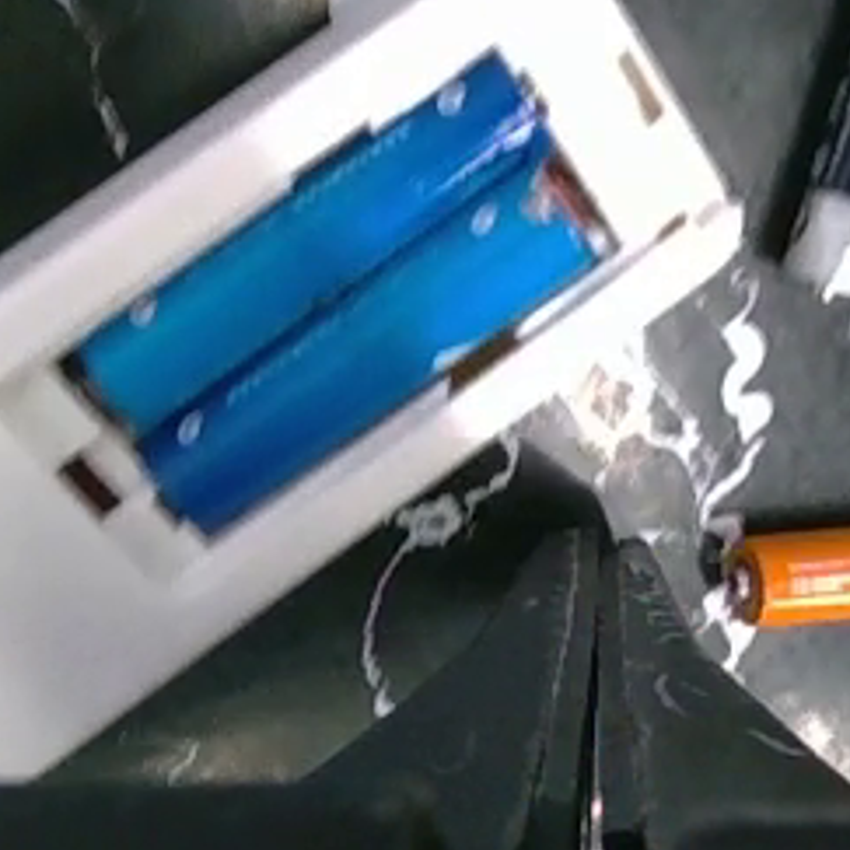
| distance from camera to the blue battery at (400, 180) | 11 cm |
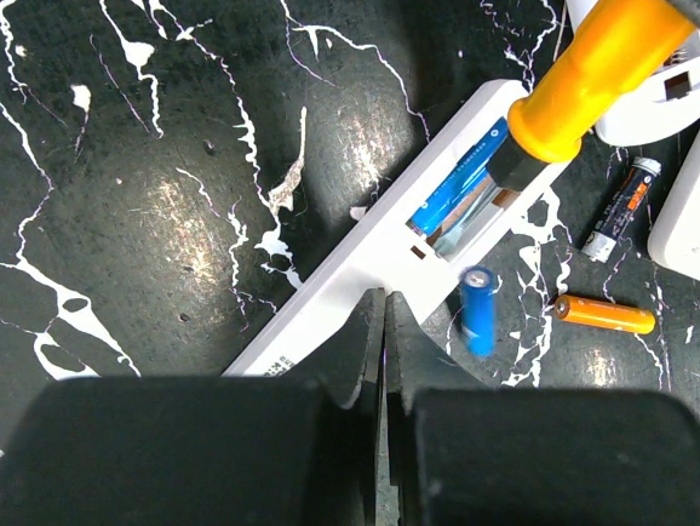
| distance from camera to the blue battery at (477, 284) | 16 cm |
